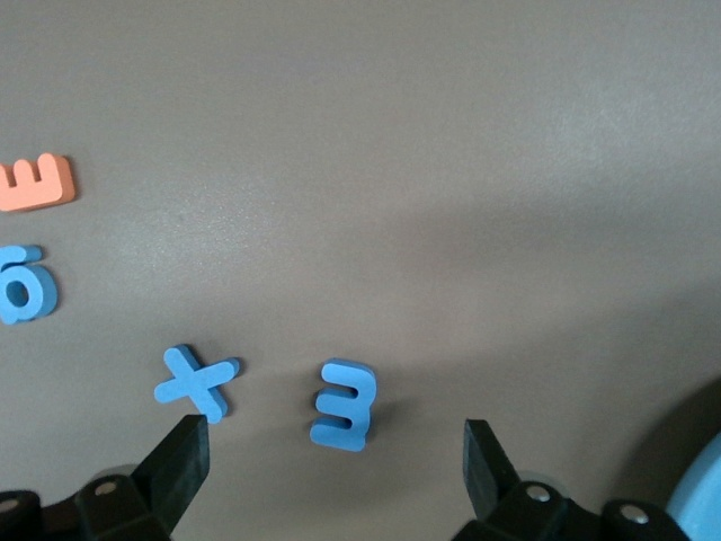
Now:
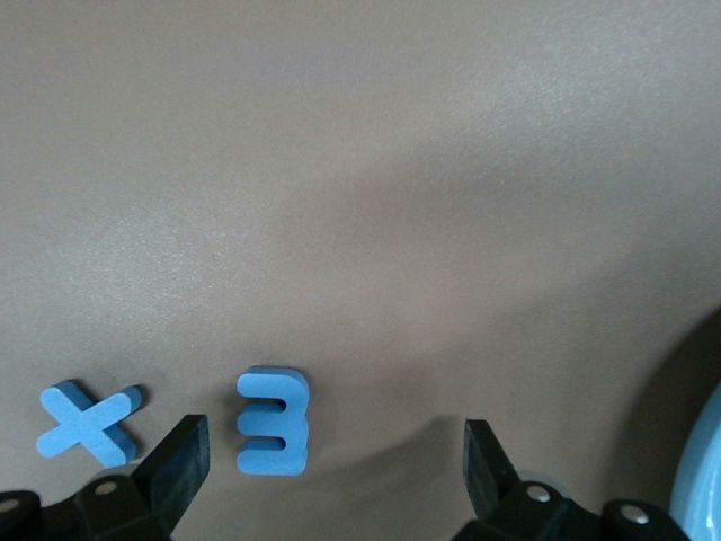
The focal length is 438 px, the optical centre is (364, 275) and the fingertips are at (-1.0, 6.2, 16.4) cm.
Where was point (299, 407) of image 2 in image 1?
[368, 396]
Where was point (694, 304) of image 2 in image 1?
[705, 367]
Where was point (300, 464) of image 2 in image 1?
[360, 443]
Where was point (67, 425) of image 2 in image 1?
[180, 380]
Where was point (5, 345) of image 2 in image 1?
[139, 308]
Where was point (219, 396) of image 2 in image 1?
[301, 377]
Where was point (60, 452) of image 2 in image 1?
[171, 400]
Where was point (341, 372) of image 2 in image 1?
[402, 372]
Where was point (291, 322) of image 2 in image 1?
[365, 325]
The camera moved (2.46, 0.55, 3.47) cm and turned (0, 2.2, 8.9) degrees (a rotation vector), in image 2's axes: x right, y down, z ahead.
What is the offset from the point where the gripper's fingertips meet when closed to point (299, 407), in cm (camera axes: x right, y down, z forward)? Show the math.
Same point in image 1: (368, 396)
Lens distortion: small
With the camera's turn undone = (368, 396) rotated by (0, -2.2, -8.9) degrees = (370, 395)
Parallax in x = 370 − 299 = 71 px
Pixels from centre = 370 − 364 = 6 px
Depth = (focal length × move right − pixels from centre × move ahead) / parallax = (438 × 2.46 − 6 × 3.47) / 71 = (1077.48 − 20.82) / 71 = 1056.66 / 71 = 14.9 cm
Right of the camera = (x − centre x) × depth / focal length = (299 − 364) × 14.9 / 438 = -2.2 cm
Down from the camera = (y − centre y) × depth / focal length = (407 − 275) × 14.9 / 438 = 4.5 cm
Offset = (right, down, depth) − fingertips = (-2.2, 4.5, 14.9) − (-1.0, 6.2, 16.4) = (-1.2, -1.7, -1.5) cm
Between the fingers? no
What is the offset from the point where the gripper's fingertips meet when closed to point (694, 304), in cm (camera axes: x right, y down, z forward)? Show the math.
Same point in image 1: (705, 367)
Lens distortion: small
With the camera's turn undone = (705, 367) rotated by (0, -2.2, -8.9) degrees = (689, 313)
Parallax in y = 313 − 304 = 9 px, too small to triangulate
Depth ≈ 15.2 cm
Right of the camera = (x − centre x) × depth / focal length = (694 − 364) × 15.2 / 438 = 11.5 cm
Down from the camera = (y − centre y) × depth / focal length = (304 − 275) × 15.2 / 438 = 1.0 cm
Offset = (right, down, depth) − fingertips = (11.5, 1.0, 15.2) − (-1.0, 6.2, 16.4) = (12.5, -5.2, -1.2) cm
Between the fingers? no
